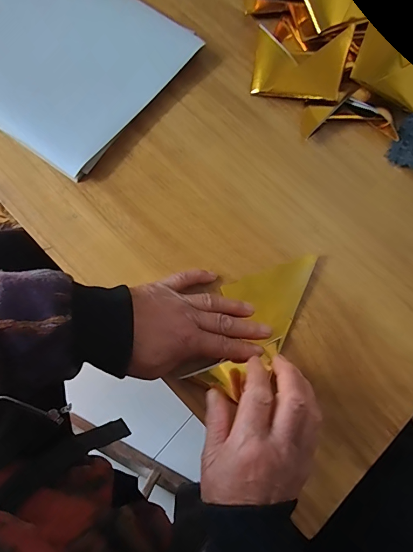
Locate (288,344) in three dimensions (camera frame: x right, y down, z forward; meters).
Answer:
(0.077, 0.065, 0.333)

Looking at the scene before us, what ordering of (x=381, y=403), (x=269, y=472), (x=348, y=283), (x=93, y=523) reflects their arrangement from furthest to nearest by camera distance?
1. (x=348, y=283)
2. (x=381, y=403)
3. (x=93, y=523)
4. (x=269, y=472)

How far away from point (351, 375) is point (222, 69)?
356 millimetres

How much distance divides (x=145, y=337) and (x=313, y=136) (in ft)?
0.926

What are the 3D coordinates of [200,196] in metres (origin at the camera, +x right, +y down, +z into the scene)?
(-0.006, -0.082, 0.367)

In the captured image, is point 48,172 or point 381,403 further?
point 48,172

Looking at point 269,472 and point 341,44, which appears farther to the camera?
point 341,44

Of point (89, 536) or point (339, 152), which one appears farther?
point (339, 152)

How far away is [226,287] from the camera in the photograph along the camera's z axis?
1.116 ft

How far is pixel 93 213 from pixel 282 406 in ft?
0.838

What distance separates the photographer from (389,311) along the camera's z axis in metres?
0.343

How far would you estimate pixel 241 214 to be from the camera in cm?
36.5

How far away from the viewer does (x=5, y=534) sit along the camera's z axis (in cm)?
20.9

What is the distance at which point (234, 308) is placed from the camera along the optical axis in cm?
32.5

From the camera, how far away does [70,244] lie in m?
0.352

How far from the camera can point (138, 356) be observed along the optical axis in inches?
10.57

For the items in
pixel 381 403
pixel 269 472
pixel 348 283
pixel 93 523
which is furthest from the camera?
pixel 348 283

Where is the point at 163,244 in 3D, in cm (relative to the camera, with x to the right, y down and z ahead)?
(-4.4, -3.2, 35.5)

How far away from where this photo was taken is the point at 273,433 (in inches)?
10.37

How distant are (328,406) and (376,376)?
5.3 cm

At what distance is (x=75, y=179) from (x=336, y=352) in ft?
1.021

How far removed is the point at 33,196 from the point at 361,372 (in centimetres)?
36.4

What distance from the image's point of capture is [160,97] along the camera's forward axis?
15.26 inches
